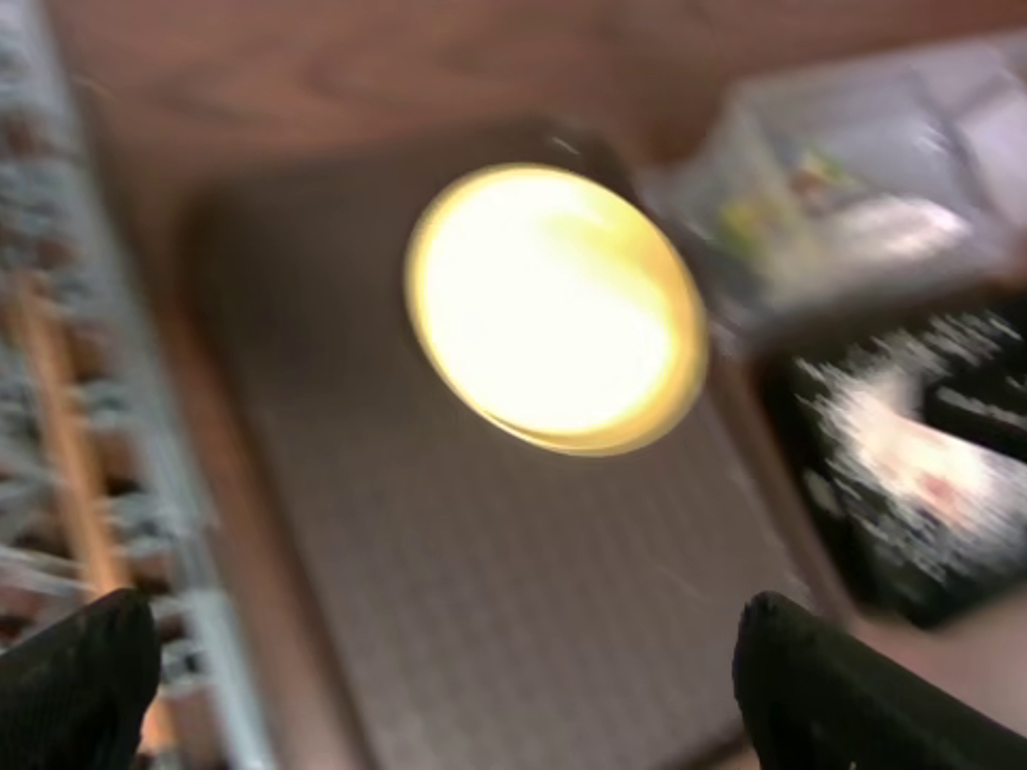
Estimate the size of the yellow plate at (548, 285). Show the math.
True span ≈ 20.5 cm
Opposite edges: (440, 194), (670, 424)
Apparent span = sqrt((670 - 440)^2 + (424 - 194)^2) = 325 px
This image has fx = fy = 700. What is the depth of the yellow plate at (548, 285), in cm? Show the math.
Depth = focal length * true span / apparent span = 700 * 20.5 / 325 = 44.2 cm
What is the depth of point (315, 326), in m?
0.398
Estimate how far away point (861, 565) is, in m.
0.429
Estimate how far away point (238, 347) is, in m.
0.383
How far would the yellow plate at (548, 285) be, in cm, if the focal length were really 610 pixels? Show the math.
Depth = focal length * true span / apparent span = 610 * 20.5 / 325 = 38.5 cm
